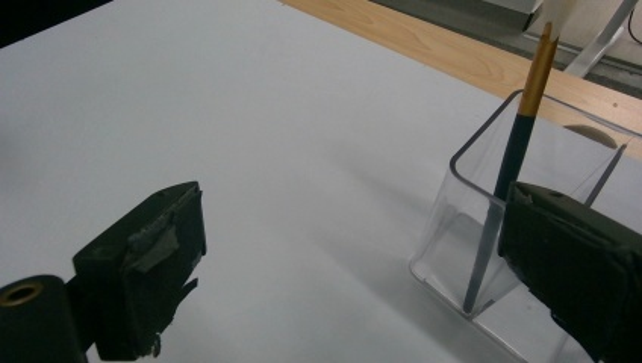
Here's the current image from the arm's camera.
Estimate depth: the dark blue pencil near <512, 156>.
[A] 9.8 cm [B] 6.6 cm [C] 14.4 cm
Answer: C
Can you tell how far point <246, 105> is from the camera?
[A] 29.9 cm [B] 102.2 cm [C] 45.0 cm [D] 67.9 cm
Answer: A
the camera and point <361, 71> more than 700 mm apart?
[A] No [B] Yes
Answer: A
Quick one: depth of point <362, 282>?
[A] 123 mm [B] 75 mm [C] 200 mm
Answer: C
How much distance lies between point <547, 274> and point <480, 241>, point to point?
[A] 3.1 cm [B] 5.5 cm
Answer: B
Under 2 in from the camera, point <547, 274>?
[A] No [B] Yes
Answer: A
